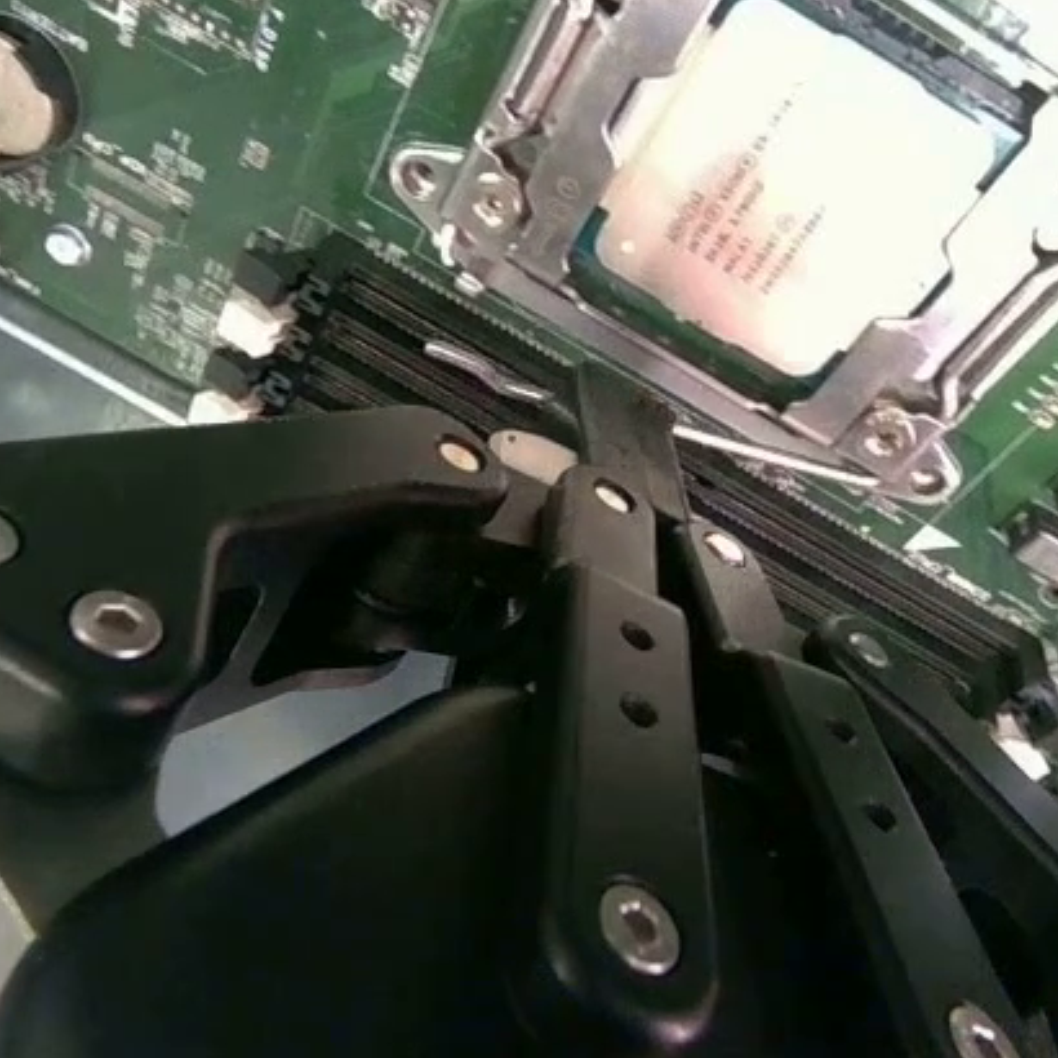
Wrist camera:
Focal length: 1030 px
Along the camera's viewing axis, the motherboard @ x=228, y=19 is 152mm out.
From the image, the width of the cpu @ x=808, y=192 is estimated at 44mm.
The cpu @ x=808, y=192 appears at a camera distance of 138mm.
